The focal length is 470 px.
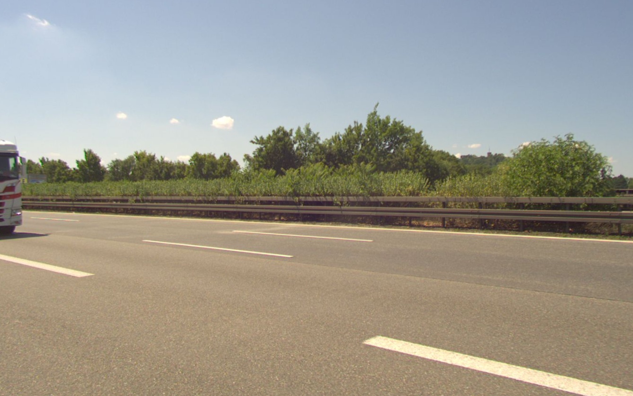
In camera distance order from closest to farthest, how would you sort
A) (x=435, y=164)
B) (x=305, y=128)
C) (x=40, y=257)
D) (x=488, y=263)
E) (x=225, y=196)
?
1. (x=488, y=263)
2. (x=40, y=257)
3. (x=225, y=196)
4. (x=435, y=164)
5. (x=305, y=128)

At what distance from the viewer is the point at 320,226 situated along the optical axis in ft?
63.7

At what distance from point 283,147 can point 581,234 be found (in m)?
38.2

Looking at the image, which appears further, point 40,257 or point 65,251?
point 65,251

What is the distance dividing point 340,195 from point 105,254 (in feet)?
36.5

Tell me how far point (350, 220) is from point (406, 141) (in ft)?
83.8

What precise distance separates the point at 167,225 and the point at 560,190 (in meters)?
15.8

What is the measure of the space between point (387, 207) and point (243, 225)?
632cm

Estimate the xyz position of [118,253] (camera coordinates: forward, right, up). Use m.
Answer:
(11.55, -4.89, -1.32)

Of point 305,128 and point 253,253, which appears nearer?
point 253,253

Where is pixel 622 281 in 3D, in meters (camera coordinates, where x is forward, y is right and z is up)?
(7.41, 4.68, -1.25)

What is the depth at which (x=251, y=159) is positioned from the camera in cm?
5553

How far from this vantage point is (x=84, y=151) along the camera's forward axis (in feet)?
252

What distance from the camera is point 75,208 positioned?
113 feet

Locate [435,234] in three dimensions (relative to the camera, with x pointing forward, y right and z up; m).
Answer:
(15.32, 3.82, -1.14)

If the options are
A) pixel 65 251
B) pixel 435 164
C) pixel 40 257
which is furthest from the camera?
pixel 435 164

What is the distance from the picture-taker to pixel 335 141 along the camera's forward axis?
47084mm

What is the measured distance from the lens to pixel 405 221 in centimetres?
1916

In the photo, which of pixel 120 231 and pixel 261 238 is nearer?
pixel 261 238

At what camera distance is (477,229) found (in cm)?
1628

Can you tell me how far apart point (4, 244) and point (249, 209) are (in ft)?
35.5

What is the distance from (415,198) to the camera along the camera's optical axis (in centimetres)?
1766

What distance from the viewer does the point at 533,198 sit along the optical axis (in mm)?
15154
